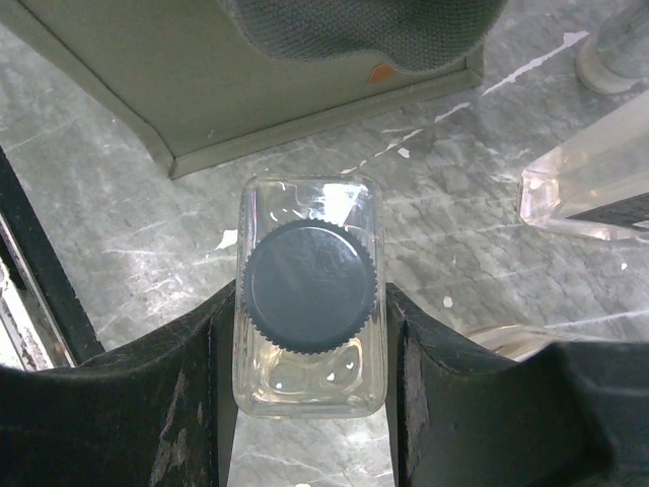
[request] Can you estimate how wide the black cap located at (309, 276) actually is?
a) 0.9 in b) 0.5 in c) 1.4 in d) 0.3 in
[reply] c
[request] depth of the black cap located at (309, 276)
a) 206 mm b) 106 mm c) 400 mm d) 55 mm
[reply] b
